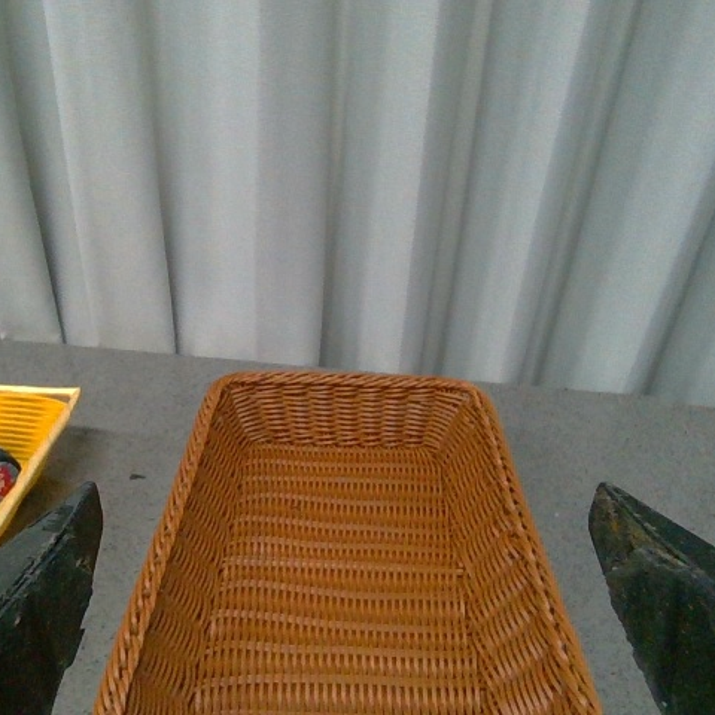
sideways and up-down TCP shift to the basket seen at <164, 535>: left: 8.5 cm / down: 21.1 cm
